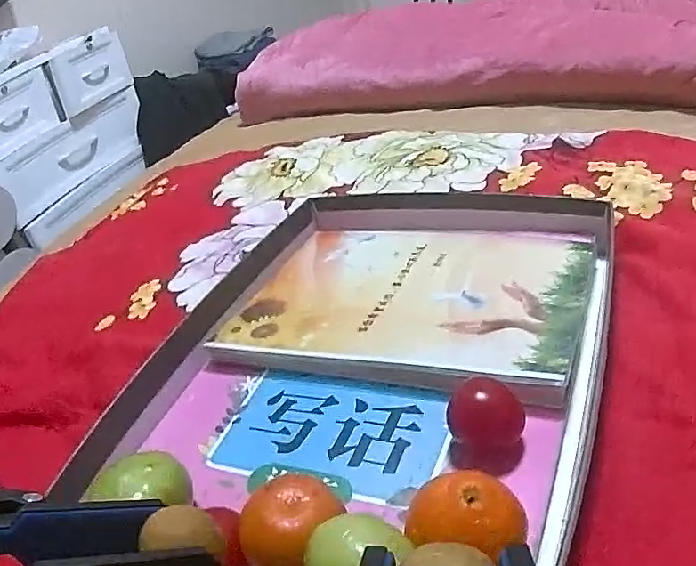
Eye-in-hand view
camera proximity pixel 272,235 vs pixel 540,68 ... pixel 272,235
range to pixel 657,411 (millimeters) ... 203
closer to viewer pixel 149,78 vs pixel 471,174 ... pixel 471,174
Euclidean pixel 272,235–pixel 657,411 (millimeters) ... 280
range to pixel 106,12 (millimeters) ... 1845
